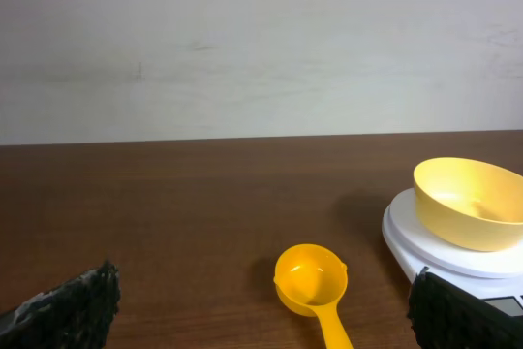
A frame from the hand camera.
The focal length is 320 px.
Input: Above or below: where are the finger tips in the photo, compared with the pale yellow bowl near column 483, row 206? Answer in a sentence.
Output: The finger tips appear below the pale yellow bowl near column 483, row 206 in the photo.
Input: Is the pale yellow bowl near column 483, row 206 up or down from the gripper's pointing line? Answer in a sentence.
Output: Move down.
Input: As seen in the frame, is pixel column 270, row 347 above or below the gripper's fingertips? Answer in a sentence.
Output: Pixel column 270, row 347 appears below the gripper's fingertips in the frame.
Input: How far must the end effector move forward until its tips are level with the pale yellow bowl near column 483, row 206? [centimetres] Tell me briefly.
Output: Something like 23.2 cm.
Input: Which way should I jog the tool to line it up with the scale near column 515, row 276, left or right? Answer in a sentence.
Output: I'm going with right.
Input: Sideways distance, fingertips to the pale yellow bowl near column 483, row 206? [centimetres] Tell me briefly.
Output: Close to 24.3 cm right.
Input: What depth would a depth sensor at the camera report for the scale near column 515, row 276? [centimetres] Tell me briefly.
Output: Looks like 28.8 cm.
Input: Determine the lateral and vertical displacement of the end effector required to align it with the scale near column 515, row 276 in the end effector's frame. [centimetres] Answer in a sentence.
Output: You'd move 22.9 cm right and 13.9 cm down.
